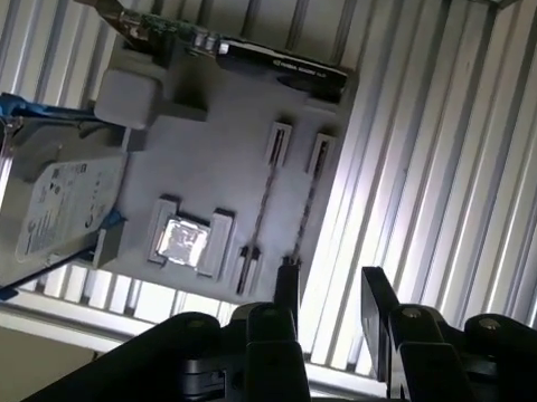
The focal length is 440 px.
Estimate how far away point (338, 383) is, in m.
0.383
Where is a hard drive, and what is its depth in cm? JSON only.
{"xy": [45, 175], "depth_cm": 25.7}
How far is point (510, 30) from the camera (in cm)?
37.5
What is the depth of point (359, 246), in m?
0.378
